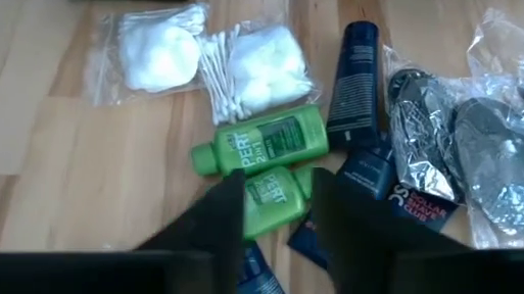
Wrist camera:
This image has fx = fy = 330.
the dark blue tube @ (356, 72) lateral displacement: Right 69 mm
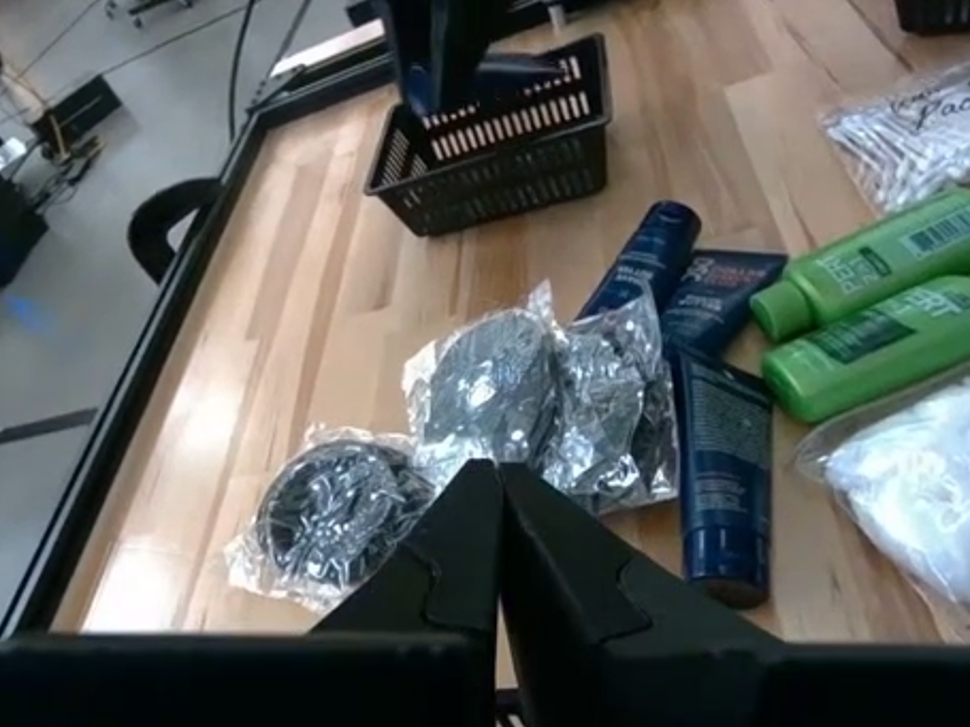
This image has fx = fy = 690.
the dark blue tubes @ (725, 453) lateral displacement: Right 97 mm
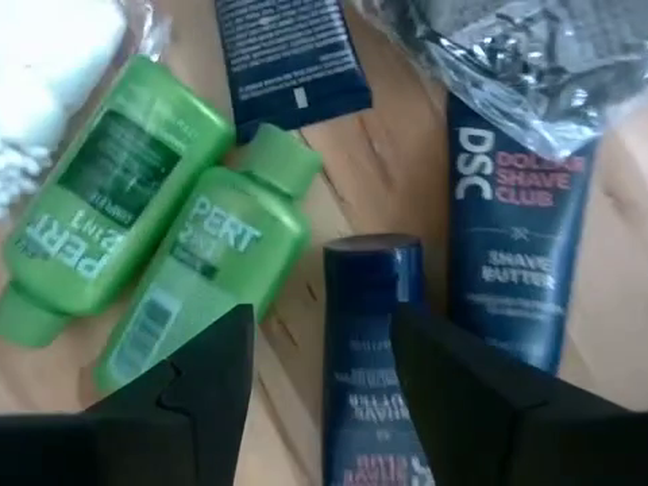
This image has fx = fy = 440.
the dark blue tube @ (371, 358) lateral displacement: Right 14 mm
